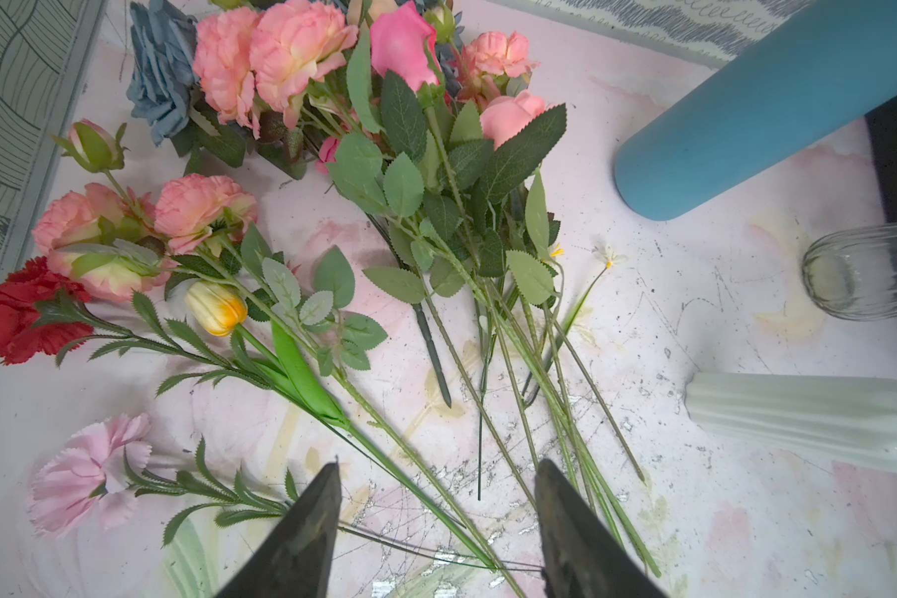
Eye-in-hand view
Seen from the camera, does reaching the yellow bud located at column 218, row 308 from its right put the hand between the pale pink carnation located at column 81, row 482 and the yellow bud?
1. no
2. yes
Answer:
1
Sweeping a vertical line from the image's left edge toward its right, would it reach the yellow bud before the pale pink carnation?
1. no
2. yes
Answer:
1
